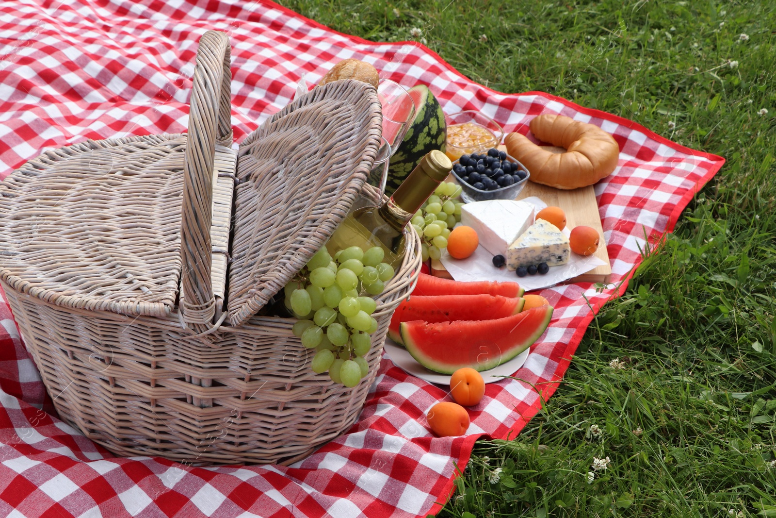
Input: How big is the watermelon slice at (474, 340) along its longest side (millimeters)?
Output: 185
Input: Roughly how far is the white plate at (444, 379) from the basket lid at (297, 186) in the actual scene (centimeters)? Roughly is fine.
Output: 37
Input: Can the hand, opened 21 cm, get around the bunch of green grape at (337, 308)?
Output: yep
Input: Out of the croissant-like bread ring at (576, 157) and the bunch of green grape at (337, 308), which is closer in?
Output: bunch of green grape
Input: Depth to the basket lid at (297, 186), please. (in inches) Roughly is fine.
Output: 38
